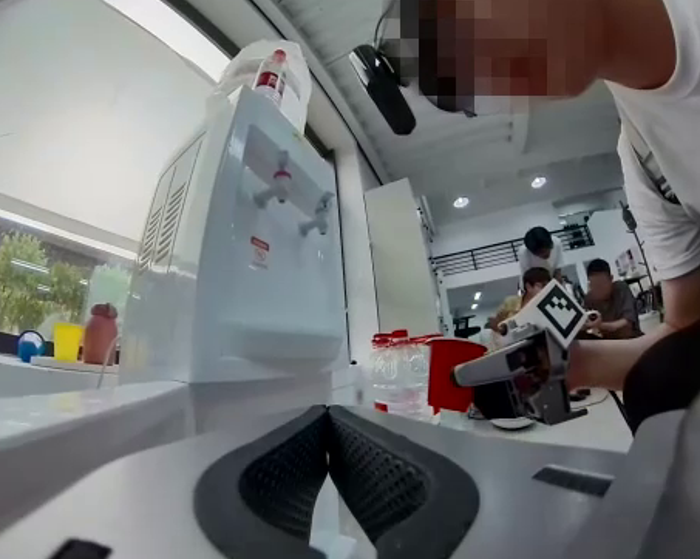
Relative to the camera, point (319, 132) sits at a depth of 7.0 ft.
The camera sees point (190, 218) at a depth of 0.7 ft.
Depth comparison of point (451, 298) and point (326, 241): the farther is point (451, 298).
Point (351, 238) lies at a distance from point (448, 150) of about 6.9 ft.
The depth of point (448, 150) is 9.3 ft.
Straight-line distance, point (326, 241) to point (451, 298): 24.7 ft.
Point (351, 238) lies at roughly 6.4 ft from the camera.
